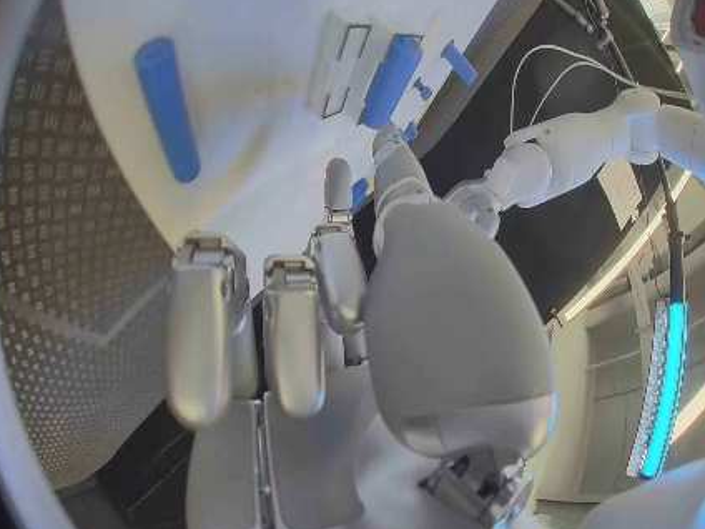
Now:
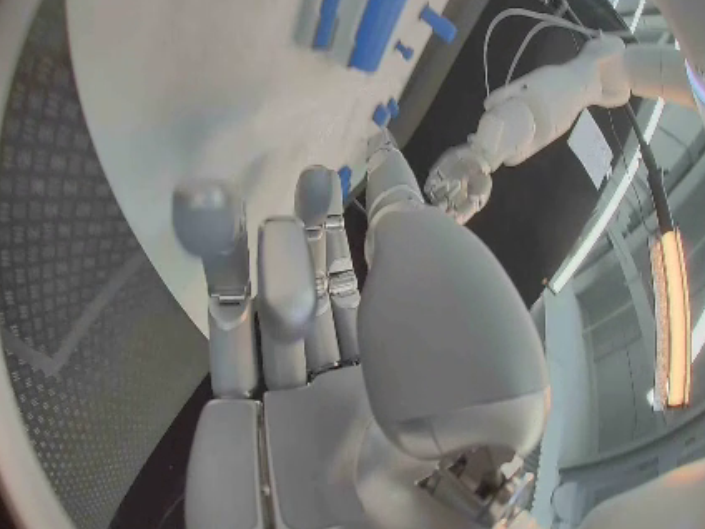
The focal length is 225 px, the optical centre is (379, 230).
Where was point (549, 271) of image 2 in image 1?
[561, 301]
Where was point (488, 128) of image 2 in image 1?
[502, 171]
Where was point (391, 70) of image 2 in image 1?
[408, 107]
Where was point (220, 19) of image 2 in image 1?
[235, 116]
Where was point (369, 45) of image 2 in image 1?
[380, 104]
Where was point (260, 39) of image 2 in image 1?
[272, 118]
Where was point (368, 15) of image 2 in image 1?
[376, 83]
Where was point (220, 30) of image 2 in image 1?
[236, 123]
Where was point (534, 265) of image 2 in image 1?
[548, 290]
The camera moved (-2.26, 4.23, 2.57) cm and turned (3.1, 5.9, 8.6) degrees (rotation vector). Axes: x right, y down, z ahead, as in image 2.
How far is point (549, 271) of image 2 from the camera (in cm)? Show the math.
In image 1: (561, 301)
Lens distortion: too large to triangulate
Depth by eye ≈ 102.4 cm
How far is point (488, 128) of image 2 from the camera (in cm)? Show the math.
In image 1: (502, 171)
Lens distortion: too large to triangulate
Depth by eye ≈ 33.1 cm
